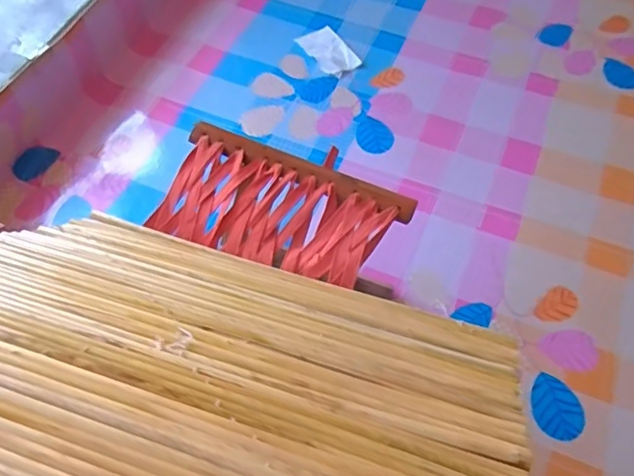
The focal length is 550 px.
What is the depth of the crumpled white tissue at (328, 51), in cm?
114.2
